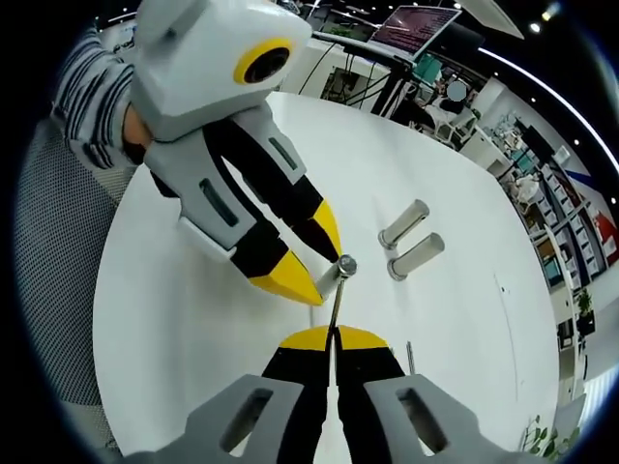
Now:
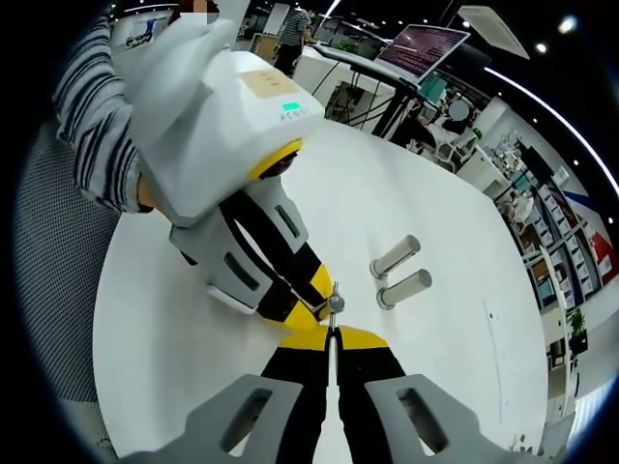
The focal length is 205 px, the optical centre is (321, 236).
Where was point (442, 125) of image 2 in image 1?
[440, 105]
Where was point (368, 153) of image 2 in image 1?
[367, 129]
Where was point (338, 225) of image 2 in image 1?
[343, 197]
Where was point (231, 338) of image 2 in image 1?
[237, 316]
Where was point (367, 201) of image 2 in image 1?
[370, 174]
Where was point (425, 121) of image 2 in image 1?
[422, 102]
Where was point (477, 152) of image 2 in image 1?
[476, 132]
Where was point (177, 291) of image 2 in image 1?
[179, 271]
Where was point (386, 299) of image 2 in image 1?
[397, 269]
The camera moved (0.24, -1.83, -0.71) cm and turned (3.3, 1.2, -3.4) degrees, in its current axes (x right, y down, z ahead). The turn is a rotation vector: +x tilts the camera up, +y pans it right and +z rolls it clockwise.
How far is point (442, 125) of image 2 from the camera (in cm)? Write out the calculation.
Match in image 1: (440, 105)
Lens distortion: too large to triangulate
Estimated depth ≈ 178.9 cm
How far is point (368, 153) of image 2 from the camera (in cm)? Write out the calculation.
Match in image 1: (367, 129)
Lens distortion: too large to triangulate
Estimated depth ≈ 40.2 cm
